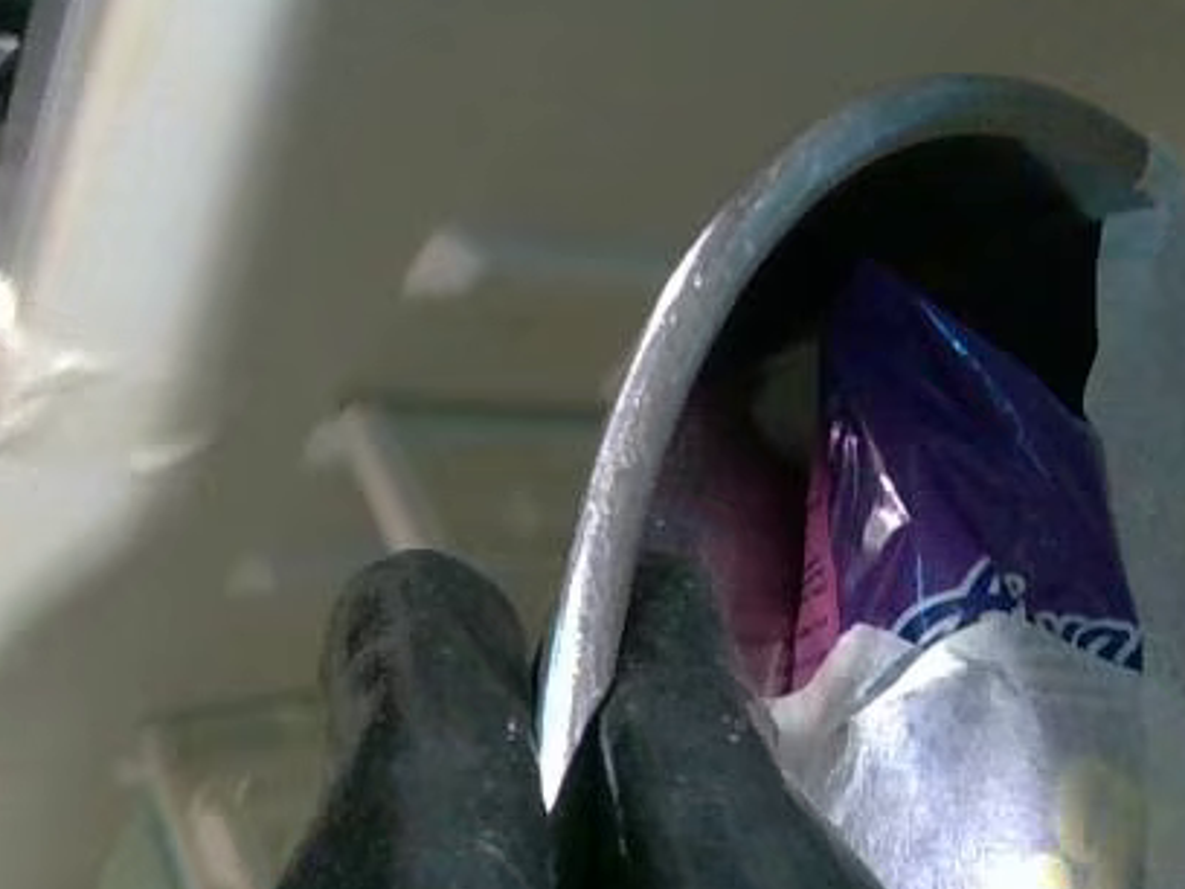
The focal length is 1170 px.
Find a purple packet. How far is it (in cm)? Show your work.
Location: (957, 509)
Endpoints: (815, 475), (1099, 461)
Size in the image = sqrt((1099 - 815)**2 + (475 - 461)**2) = 284 px
Real size ~ 3.0 cm
Depth = focal length * real size / size in the image = 1170 * 3.0 / 284 = 12.4 cm
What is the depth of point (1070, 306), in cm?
14.1
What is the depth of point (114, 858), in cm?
45.1
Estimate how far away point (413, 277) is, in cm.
26.1
